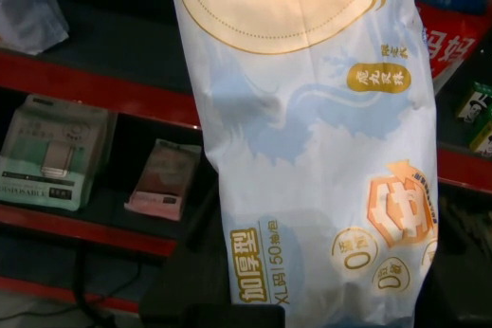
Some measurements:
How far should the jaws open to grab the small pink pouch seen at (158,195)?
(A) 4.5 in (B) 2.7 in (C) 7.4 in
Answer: (A) 4.5 in
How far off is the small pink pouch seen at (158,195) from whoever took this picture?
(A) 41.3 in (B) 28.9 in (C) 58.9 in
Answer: (B) 28.9 in
